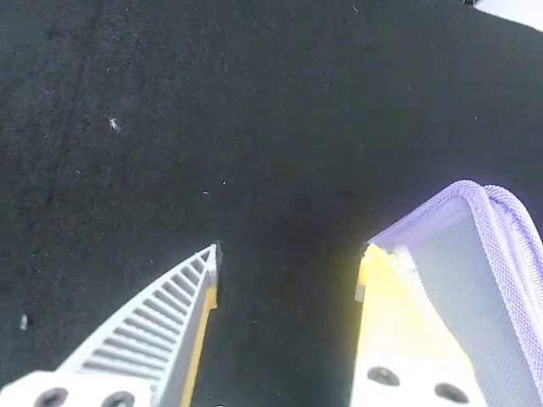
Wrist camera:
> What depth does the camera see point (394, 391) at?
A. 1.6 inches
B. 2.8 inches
B
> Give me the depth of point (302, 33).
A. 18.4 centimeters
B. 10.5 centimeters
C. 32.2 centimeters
C
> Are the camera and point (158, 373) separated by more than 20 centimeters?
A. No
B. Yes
A
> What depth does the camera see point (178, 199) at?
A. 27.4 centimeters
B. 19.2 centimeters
A
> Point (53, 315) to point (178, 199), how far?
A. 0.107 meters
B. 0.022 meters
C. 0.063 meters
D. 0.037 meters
A
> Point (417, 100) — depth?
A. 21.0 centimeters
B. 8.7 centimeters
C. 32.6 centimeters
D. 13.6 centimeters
C
